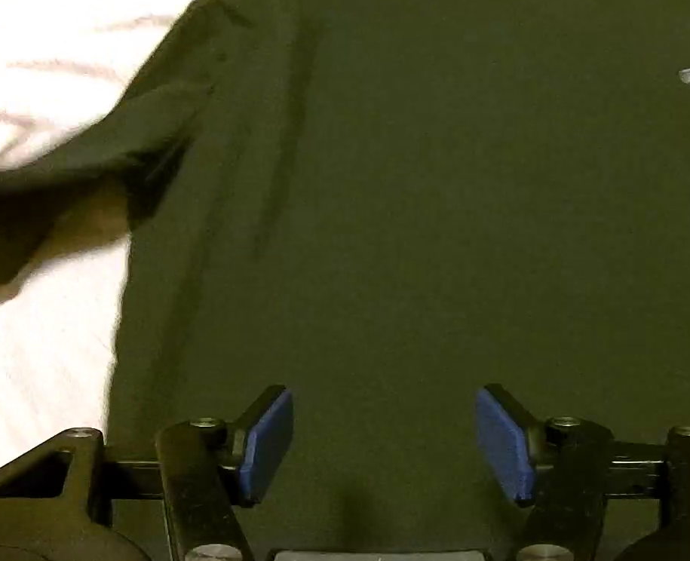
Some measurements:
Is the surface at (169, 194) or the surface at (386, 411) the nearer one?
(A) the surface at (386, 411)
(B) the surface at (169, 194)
A
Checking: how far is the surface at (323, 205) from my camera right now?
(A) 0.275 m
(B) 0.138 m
A
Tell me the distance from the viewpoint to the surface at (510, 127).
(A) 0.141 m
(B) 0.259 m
B
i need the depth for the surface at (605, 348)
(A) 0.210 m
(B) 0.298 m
A
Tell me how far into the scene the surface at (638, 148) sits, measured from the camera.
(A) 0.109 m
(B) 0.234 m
B
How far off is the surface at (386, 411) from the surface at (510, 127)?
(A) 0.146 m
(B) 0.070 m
A
